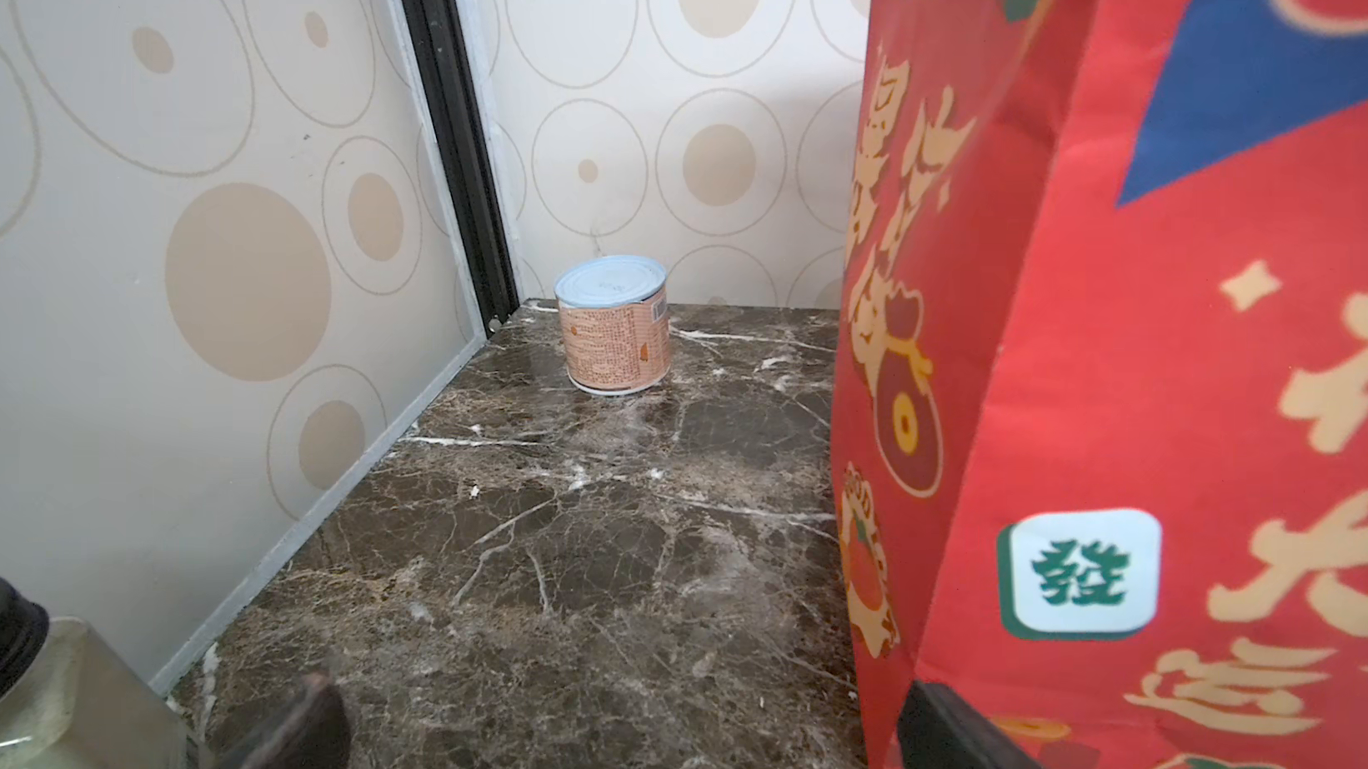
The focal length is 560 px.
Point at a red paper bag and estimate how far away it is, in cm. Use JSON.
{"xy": [1135, 382], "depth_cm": 9.5}
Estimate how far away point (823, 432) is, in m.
0.323
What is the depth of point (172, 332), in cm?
28.4
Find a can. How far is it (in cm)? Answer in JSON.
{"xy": [613, 291], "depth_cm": 36.0}
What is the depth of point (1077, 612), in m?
0.118
